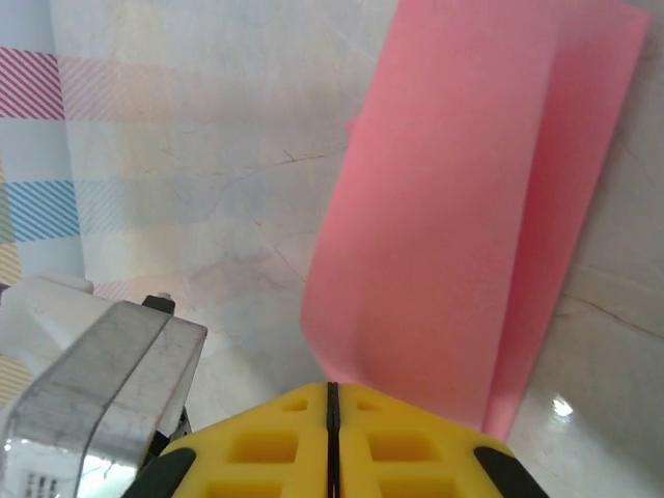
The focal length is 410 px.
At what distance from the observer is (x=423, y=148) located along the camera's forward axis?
0.312 ft

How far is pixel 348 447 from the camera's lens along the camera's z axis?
6.3cm

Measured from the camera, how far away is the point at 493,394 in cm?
10.3

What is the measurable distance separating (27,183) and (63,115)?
0.111 meters

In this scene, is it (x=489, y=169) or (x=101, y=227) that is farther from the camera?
(x=101, y=227)

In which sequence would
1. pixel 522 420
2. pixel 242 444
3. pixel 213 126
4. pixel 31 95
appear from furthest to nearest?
pixel 31 95 > pixel 213 126 > pixel 522 420 > pixel 242 444

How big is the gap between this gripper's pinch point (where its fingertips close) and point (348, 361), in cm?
3.0

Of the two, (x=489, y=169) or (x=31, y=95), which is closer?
(x=489, y=169)

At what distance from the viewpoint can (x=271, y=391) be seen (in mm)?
198

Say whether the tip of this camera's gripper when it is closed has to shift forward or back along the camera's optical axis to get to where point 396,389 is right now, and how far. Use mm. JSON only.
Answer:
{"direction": "forward", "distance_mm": 19}

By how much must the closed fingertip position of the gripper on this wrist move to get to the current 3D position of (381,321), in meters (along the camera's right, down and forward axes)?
(0.013, -0.016, 0.018)

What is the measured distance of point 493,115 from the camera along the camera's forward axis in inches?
3.47

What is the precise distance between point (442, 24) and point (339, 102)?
41 millimetres

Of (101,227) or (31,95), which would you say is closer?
(101,227)

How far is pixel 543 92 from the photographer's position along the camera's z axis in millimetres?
83

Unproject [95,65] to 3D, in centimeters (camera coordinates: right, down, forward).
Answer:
(-21.2, -16.9, 37.0)

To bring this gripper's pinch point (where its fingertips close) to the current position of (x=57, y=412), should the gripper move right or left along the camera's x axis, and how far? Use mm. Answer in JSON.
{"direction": "left", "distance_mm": 51}

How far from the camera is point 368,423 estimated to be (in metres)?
0.070

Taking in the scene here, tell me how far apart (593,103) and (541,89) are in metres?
0.011

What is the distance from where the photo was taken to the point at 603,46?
2.93 inches

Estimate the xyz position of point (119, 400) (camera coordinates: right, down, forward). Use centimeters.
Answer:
(-3.9, 2.8, 7.6)

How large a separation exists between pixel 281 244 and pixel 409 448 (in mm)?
112

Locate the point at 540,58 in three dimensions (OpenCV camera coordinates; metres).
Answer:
(0.044, -0.039, 0.083)

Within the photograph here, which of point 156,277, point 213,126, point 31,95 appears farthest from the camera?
point 31,95

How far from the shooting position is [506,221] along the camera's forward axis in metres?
0.087

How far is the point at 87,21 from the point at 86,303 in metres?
0.384
